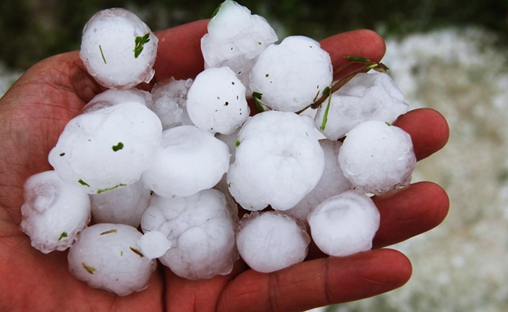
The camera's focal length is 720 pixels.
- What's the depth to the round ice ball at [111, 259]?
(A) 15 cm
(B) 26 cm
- (B) 26 cm
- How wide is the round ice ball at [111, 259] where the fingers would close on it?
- 3 cm
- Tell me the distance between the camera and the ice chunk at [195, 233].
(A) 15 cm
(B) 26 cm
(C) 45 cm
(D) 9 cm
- (B) 26 cm
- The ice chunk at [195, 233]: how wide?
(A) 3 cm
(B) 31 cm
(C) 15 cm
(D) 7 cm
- (A) 3 cm
